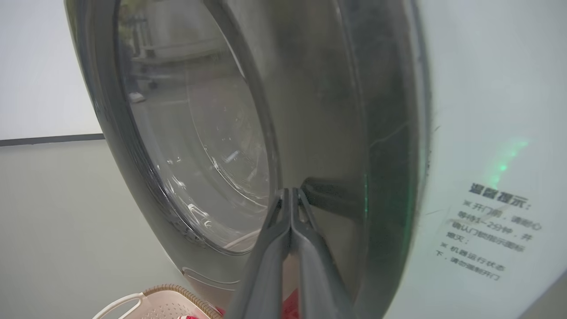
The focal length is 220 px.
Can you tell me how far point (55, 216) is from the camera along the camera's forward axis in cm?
73.4

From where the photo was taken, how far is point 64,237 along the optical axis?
65.3cm

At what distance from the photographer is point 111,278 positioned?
0.537 m

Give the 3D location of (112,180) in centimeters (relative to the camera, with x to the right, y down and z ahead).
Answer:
(-76.4, 8.0, 94.0)

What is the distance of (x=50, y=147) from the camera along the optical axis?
123.4 cm

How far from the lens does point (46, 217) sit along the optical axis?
2.395 feet

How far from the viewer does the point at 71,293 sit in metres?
0.497

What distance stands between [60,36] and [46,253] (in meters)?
1.149

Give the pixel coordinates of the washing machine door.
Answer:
(318, 89)

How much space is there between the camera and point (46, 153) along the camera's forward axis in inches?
46.00

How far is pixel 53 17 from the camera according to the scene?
1.011 meters

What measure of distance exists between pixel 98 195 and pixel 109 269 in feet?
1.424

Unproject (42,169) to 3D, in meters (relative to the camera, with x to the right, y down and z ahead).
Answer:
(-1.196, 0.032, 1.008)
